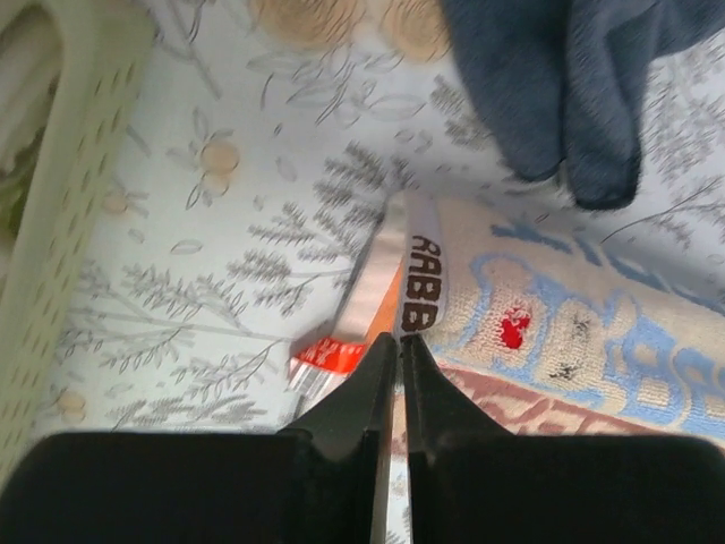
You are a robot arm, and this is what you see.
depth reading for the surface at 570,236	21.8 cm
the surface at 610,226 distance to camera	22.0 cm
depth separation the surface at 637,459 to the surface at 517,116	14.5 cm
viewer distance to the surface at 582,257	19.6 cm
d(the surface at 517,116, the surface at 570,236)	7.0 cm
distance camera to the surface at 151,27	16.4 cm
